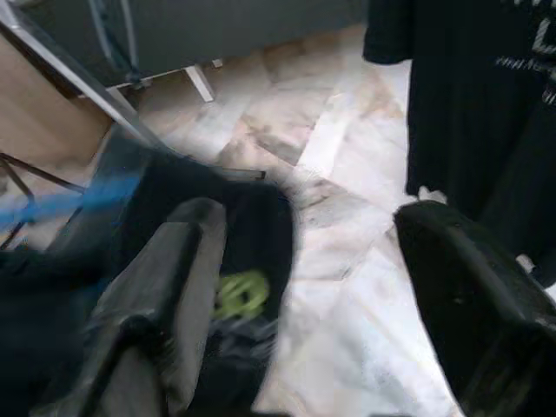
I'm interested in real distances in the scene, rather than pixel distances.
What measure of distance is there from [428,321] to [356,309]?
768 millimetres

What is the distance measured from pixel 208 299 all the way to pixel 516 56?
17.93 inches

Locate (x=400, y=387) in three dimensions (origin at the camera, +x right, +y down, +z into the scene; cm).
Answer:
(24.5, 36.5, 69.9)

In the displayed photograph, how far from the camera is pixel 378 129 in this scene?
1.046 m

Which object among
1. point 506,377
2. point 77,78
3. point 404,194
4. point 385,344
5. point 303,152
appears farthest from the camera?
point 303,152

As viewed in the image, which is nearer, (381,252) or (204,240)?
(204,240)

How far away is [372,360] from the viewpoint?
742mm

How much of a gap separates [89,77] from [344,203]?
654 millimetres

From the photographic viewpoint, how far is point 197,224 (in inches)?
3.05

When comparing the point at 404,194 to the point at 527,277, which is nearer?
the point at 527,277

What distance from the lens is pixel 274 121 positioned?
123.1 centimetres

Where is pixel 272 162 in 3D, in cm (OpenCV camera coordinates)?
(-2.0, -13.4, 112.8)

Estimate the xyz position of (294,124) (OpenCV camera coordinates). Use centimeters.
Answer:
(5.5, -27.0, 118.6)

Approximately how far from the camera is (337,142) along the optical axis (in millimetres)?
1077

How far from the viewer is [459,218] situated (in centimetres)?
7.9

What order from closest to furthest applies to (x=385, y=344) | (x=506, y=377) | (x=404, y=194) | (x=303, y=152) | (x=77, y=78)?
(x=506, y=377) < (x=77, y=78) < (x=385, y=344) < (x=404, y=194) < (x=303, y=152)

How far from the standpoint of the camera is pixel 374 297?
804mm

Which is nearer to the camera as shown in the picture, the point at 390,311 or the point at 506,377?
the point at 506,377

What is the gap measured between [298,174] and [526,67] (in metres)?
0.714

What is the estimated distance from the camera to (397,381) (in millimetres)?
705

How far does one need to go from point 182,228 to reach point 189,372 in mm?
29

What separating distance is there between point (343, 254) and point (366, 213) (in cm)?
12.6

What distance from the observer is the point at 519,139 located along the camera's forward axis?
450 mm
